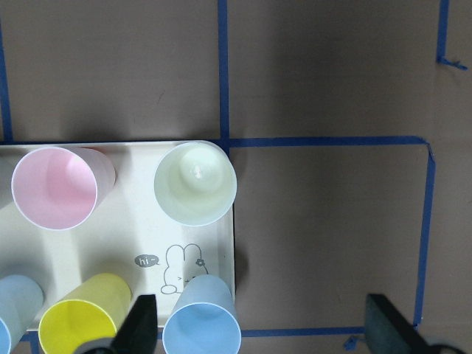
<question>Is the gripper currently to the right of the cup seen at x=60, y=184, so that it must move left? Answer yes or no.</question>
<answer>yes</answer>
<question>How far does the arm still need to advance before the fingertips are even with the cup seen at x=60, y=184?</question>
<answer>202mm</answer>
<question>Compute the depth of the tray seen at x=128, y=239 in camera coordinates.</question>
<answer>397mm</answer>
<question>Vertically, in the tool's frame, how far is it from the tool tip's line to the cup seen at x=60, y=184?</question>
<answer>up 29mm</answer>
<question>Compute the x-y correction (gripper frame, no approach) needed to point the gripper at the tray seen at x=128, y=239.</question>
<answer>left 141mm, down 40mm</answer>
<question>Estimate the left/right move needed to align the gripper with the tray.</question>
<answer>left 141mm</answer>
